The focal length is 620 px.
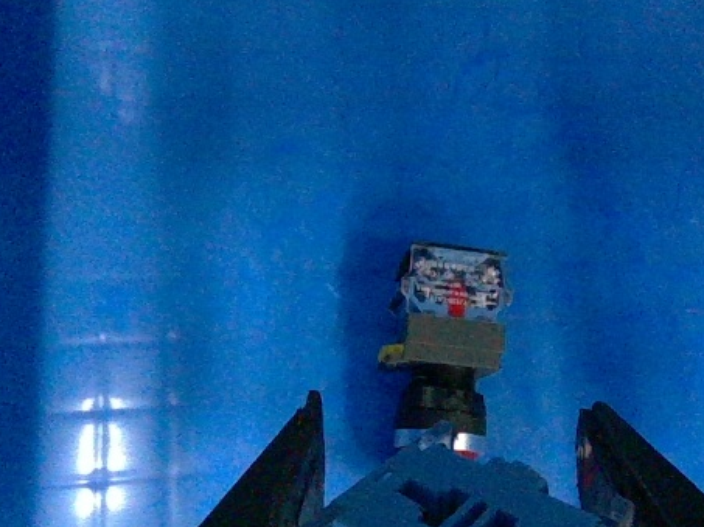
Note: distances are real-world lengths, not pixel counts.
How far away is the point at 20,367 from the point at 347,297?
0.119 metres

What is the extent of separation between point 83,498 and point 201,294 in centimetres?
8.1

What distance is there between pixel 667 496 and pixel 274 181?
0.680 ft

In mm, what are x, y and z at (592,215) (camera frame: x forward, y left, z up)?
(265, -106, 21)

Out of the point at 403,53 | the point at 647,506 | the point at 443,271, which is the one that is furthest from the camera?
the point at 403,53

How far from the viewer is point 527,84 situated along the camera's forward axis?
0.281 meters

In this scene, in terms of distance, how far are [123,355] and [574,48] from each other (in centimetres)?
23.9

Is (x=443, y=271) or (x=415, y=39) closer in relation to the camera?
(x=443, y=271)

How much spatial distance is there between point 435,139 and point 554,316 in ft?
0.299

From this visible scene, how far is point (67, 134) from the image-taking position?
0.255 m

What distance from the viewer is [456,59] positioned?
281 mm

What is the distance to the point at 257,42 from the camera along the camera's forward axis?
274mm

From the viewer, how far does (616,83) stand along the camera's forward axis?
0.285 meters

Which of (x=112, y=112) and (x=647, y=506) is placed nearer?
(x=647, y=506)

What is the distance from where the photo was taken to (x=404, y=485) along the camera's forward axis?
0.085 metres

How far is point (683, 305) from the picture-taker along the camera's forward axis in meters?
0.256

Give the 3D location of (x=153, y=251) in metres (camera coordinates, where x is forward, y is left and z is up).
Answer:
(0.244, 0.076, 0.005)

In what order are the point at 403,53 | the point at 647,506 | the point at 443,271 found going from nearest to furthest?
the point at 647,506
the point at 443,271
the point at 403,53

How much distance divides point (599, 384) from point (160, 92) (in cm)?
21.5

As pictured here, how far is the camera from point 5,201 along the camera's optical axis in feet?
0.803

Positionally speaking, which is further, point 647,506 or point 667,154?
point 667,154

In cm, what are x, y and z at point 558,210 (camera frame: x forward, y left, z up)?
(26.4, -9.0, 2.3)

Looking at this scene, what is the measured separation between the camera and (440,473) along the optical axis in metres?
0.086
